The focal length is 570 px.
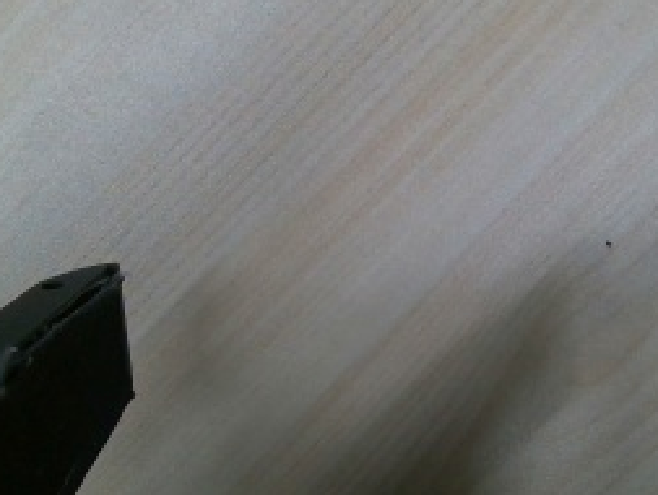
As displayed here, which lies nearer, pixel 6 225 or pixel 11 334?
pixel 11 334

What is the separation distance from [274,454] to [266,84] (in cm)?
7.5

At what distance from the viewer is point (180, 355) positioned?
0.12 metres

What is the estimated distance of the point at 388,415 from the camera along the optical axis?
4.54 inches

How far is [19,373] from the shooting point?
0.210ft

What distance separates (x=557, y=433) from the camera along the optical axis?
11.6 centimetres

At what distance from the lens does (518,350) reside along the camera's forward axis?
0.12 metres

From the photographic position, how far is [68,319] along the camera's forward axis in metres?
0.07

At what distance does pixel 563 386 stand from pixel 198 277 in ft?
0.26

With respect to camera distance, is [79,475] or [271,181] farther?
[271,181]

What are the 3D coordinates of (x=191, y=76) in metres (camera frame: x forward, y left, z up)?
(0.115, 0.028, 0.034)

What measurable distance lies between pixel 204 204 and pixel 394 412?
5.7 cm

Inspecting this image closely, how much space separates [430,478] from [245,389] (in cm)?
4.2

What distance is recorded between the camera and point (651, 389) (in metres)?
0.12

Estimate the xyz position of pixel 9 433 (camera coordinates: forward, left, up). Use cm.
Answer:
(6.3, 3.5, -2.0)

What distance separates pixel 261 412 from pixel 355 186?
5.0 centimetres

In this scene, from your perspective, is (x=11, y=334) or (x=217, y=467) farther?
(x=217, y=467)

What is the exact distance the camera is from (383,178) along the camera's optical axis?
115mm

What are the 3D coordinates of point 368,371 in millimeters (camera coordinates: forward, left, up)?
(115, -8, -25)

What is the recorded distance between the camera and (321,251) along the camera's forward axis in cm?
11.5

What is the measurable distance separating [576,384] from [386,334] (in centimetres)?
4.1
